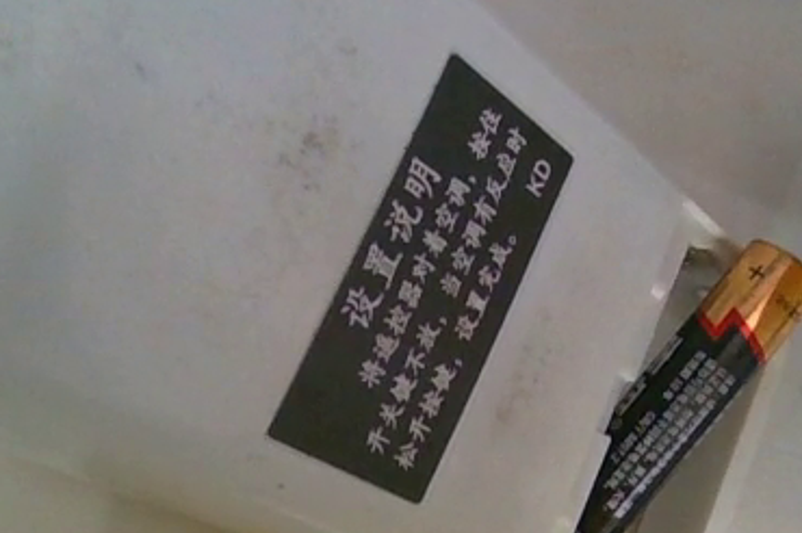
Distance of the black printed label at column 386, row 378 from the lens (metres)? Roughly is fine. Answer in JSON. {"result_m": 0.08}
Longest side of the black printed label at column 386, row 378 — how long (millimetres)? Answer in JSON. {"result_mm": 37}
